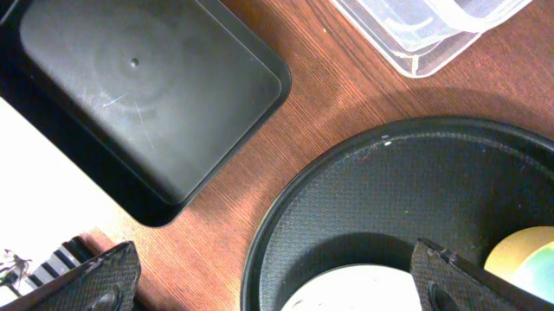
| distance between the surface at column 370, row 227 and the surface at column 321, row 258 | 5.7 cm. |
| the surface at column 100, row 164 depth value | 26.8 cm. |
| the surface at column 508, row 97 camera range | 25.3 cm. |
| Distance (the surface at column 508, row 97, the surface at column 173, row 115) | 31.3 cm. |
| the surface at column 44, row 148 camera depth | 28.9 cm. |
